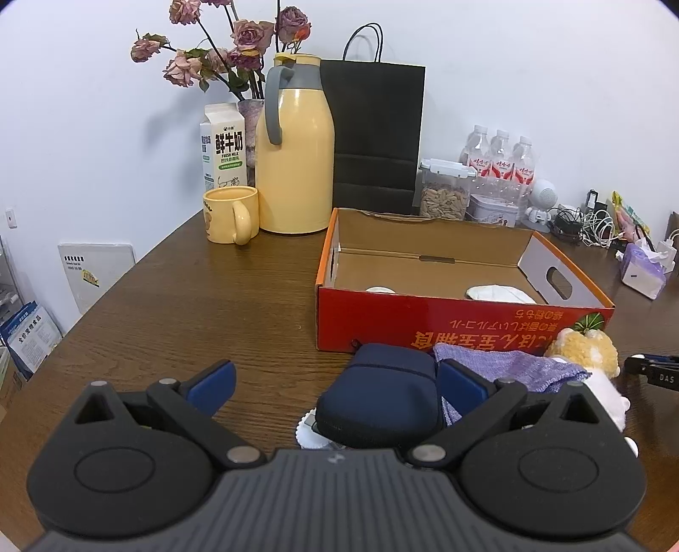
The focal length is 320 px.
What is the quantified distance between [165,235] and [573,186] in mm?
1191

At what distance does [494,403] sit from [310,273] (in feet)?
1.177

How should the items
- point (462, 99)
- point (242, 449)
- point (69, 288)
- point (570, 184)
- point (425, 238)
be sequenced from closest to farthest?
point (242, 449), point (425, 238), point (462, 99), point (570, 184), point (69, 288)

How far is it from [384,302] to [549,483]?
213 mm

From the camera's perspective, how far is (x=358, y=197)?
2.106 feet

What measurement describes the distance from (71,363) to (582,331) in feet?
1.791

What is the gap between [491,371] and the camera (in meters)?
0.242

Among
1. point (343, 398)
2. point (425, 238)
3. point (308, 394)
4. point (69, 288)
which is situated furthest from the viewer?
point (69, 288)

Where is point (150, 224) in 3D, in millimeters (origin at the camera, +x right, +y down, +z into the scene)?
(-559, -177, 816)

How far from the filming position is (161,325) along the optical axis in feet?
1.020

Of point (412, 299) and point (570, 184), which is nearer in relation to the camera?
point (412, 299)

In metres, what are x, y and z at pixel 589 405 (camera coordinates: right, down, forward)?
(0.074, 0.036, 0.066)

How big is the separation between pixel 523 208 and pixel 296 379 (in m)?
0.712

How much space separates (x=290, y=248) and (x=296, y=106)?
229 mm

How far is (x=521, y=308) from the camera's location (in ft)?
0.825

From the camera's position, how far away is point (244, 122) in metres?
0.545

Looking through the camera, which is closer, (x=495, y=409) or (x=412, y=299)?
(x=495, y=409)

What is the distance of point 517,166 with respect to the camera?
63.9 cm

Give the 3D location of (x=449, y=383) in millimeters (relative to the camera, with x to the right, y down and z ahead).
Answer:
(47, 42, 124)

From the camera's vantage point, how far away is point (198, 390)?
0.332 ft

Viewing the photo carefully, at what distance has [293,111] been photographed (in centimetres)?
44.0

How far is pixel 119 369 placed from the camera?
24.9cm

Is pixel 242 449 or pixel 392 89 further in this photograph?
pixel 392 89
